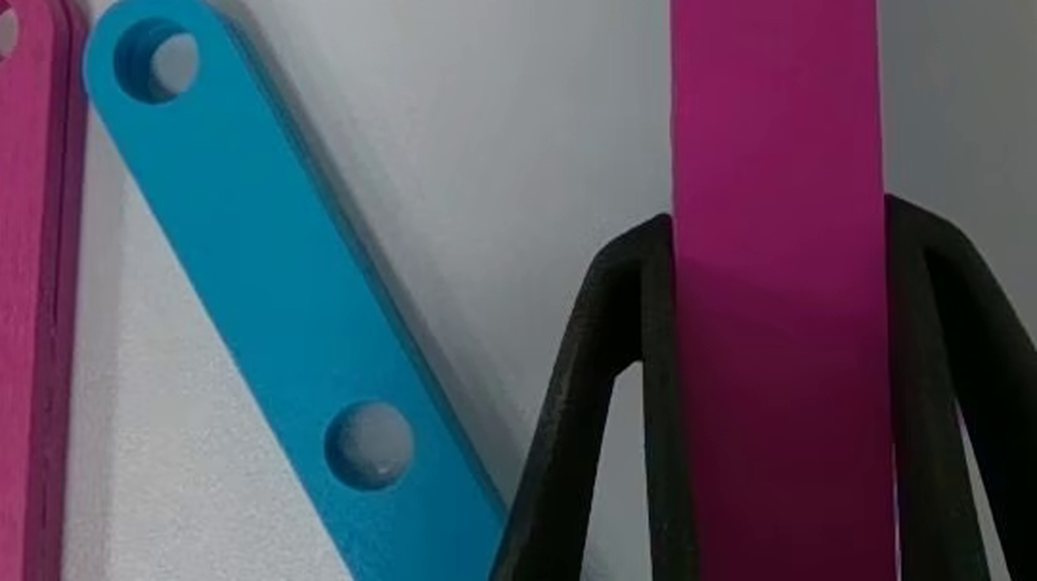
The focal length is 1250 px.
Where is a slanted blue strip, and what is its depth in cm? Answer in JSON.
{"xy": [286, 312], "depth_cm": 14.0}
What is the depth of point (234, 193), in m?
0.142
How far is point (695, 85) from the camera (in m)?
0.123
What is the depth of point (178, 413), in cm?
14.7
